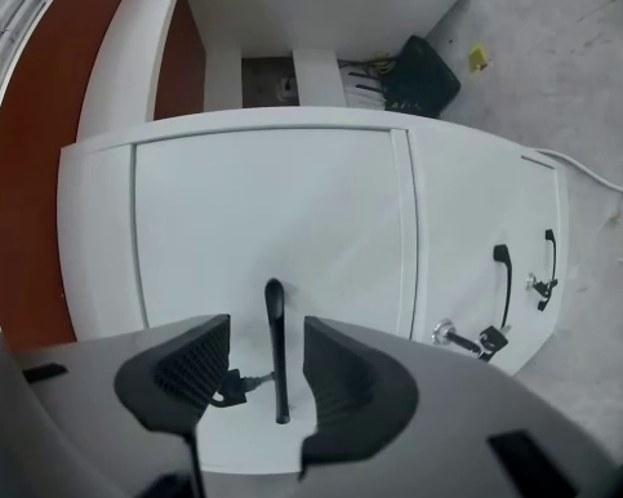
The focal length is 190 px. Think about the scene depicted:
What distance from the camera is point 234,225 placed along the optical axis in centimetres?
10.3

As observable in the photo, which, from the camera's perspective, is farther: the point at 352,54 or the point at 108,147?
the point at 352,54

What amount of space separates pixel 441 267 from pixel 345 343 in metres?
0.10

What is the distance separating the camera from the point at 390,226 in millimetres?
126

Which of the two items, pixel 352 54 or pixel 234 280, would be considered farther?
pixel 352 54

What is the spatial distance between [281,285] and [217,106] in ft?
2.04

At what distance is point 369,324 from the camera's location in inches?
5.16

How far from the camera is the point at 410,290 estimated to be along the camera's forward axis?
0.14 meters

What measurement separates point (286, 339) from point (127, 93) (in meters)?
0.21

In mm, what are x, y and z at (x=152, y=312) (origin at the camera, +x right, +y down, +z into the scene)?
(-97, 44, 96)

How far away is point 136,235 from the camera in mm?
89

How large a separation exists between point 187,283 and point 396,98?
86.5 cm

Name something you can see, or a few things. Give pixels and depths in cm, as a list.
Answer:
- lock (237,385): 11.1 cm
- shut drawer (274,219): 10.8 cm

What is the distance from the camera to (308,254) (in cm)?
11.6

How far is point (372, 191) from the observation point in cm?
12.1

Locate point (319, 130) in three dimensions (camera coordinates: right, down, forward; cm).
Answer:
(0.7, -7.2, 10.9)

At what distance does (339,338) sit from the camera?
0.09 meters

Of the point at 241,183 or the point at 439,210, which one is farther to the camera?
the point at 439,210
